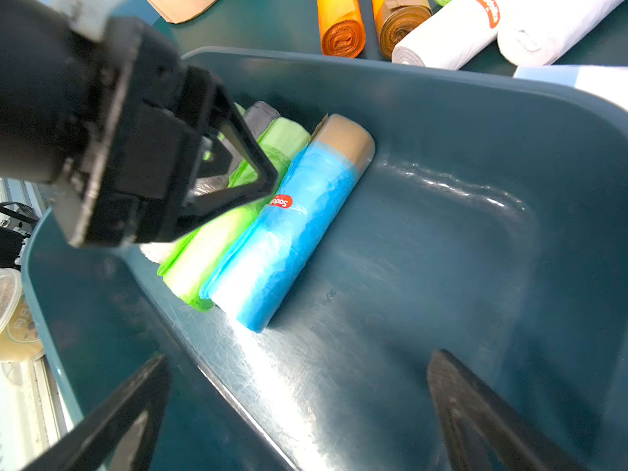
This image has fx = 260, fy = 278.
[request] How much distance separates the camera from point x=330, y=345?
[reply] It's 17.9 centimeters away.
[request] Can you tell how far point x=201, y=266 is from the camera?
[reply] 17.9 centimeters or so.
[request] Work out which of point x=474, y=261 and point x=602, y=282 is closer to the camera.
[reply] Closer: point x=602, y=282
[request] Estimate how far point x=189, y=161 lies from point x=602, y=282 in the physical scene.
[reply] Around 16.5 centimeters.
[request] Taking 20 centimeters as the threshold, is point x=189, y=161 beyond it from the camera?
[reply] no
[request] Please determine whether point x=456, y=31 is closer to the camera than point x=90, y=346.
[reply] no
